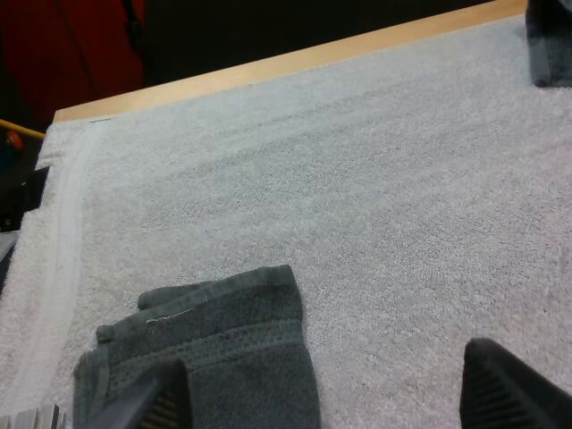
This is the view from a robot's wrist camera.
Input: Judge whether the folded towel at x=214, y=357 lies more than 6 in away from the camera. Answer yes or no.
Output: Yes.
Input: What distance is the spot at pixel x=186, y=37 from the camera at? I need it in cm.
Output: Roughly 104.8 cm.
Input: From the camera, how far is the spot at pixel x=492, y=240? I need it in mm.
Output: Roughly 398 mm.
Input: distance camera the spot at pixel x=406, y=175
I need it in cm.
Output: Roughly 46.5 cm.
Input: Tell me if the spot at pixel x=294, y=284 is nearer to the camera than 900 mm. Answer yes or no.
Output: Yes.
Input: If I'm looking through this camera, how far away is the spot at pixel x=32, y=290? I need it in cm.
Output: Roughly 43.7 cm.
